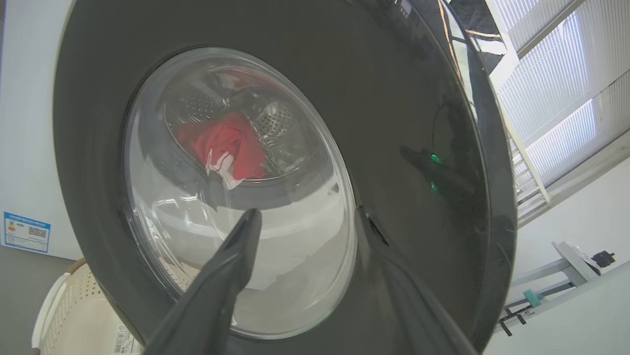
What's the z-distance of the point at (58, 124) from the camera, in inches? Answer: 9.5 inches
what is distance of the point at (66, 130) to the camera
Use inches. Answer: 9.6 inches
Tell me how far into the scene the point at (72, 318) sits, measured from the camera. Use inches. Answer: 16.0 inches
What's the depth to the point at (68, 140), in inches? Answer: 9.7 inches
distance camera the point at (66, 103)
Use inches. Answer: 9.1 inches
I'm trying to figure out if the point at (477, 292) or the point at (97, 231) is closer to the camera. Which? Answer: the point at (477, 292)
